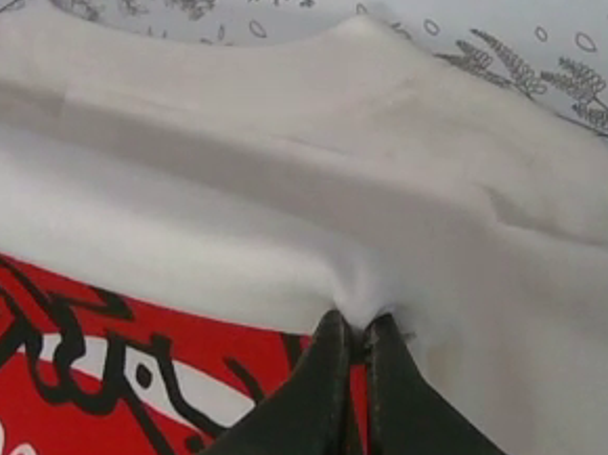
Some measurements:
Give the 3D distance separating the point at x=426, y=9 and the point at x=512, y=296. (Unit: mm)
around 91 mm
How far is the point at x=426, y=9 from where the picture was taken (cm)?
around 25.1 cm
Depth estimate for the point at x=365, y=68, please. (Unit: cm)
around 26.0 cm
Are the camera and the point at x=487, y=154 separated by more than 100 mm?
yep
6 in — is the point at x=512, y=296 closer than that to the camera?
nope
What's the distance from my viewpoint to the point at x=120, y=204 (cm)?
around 17.8 cm
